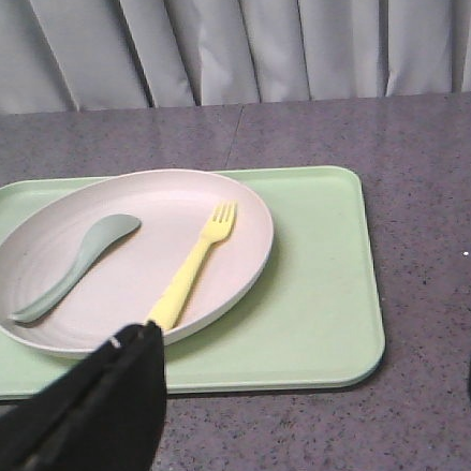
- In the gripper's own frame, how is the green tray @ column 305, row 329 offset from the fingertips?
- Left: 0.003 m / down: 0.141 m / forward: 0.228 m.
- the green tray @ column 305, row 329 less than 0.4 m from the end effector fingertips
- Yes.
